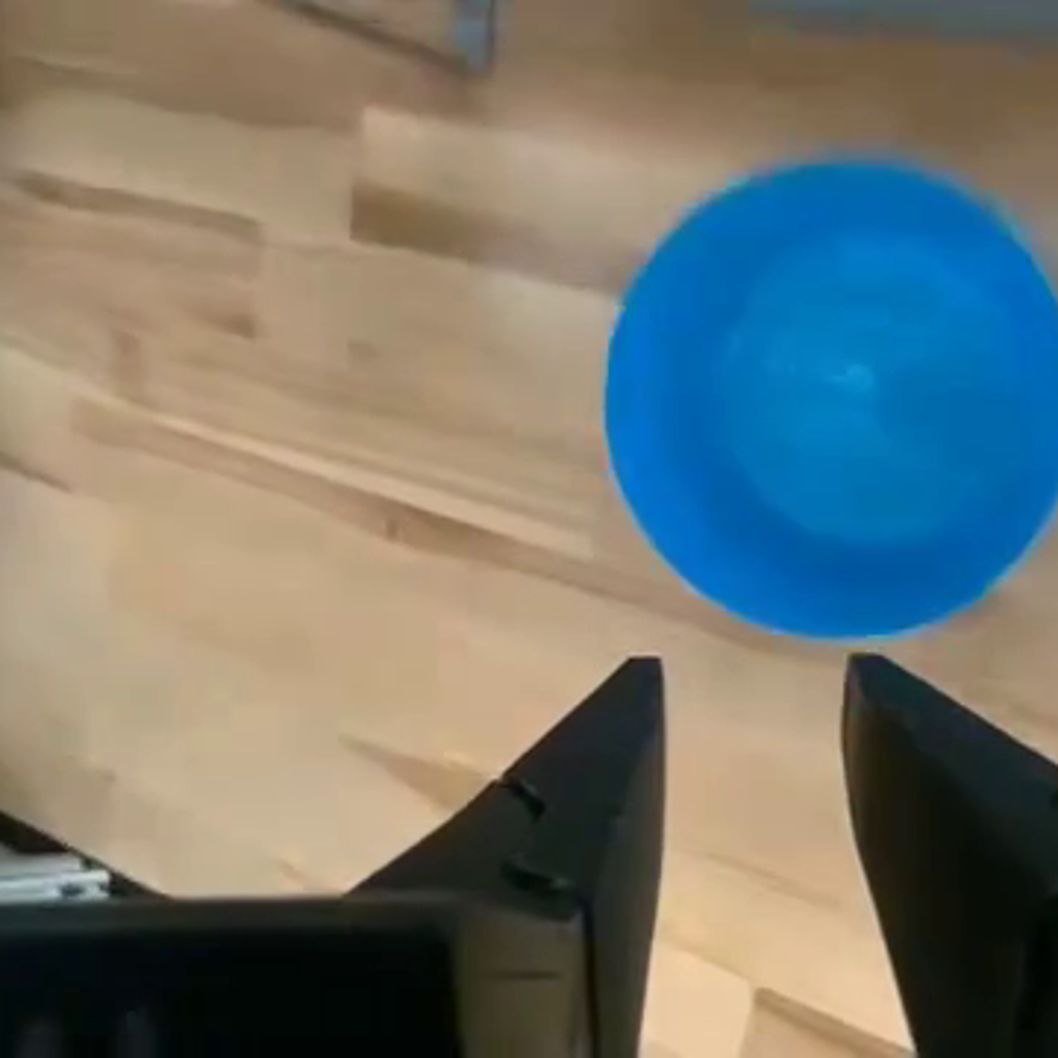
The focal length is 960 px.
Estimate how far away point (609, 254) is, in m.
0.31
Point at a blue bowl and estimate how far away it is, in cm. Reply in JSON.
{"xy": [847, 398], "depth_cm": 28.4}
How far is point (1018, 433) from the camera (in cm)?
26.6
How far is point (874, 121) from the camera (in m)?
0.27
